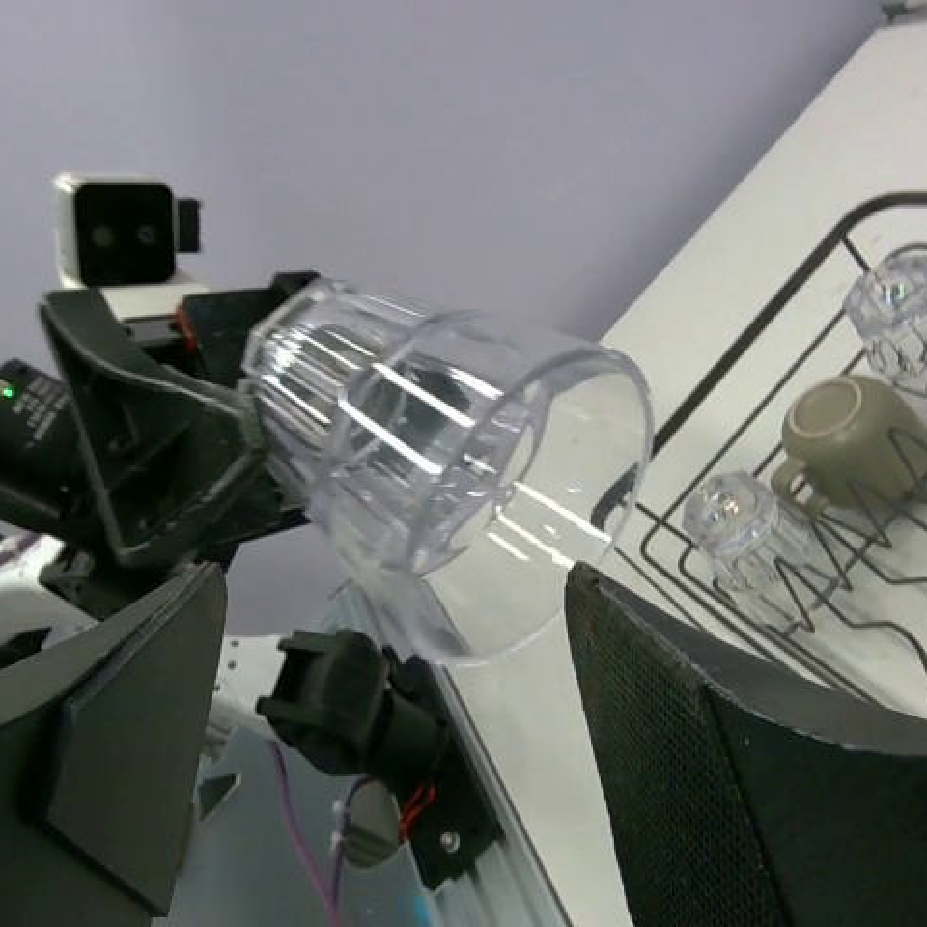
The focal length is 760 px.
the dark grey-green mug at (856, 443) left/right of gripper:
Right
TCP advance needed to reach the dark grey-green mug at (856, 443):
18 centimeters
